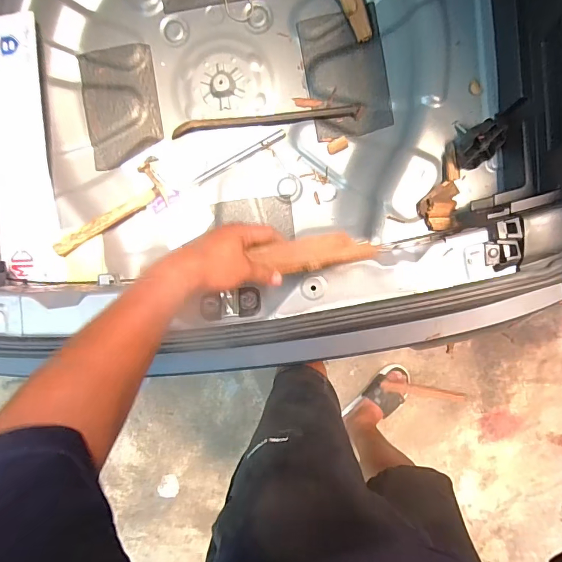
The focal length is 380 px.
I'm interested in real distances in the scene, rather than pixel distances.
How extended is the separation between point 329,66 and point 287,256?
1.494 ft

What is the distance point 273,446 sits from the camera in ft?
1.88

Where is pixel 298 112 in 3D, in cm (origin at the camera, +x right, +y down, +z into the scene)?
(3.4, -32.6, 74.2)

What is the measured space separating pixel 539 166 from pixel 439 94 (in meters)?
0.20

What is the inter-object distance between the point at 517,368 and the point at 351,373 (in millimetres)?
509

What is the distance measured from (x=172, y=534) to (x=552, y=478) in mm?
1246

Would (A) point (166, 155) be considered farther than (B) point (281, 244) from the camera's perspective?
Yes

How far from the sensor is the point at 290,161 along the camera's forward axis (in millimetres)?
760

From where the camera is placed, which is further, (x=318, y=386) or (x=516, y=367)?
(x=516, y=367)

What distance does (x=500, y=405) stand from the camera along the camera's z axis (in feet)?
3.95

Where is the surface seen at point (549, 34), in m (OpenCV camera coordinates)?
(0.376, -0.345, 0.536)

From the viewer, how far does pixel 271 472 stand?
1.719ft

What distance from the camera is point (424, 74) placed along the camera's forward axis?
670 mm

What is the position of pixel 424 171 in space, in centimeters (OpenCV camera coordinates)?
(25.0, -19.1, 67.0)

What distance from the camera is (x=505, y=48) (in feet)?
2.02

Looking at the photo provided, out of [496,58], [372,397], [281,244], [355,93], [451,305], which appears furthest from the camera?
[372,397]

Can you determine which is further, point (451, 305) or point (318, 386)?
point (318, 386)

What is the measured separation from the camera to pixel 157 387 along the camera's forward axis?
1257 millimetres

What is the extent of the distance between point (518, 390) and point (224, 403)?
0.93m

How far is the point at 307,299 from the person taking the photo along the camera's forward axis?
58.0 centimetres

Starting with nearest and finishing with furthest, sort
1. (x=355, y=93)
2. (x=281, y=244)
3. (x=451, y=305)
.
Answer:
(x=281, y=244)
(x=451, y=305)
(x=355, y=93)

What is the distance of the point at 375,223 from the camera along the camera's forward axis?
2.328ft

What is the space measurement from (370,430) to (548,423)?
22.73 inches
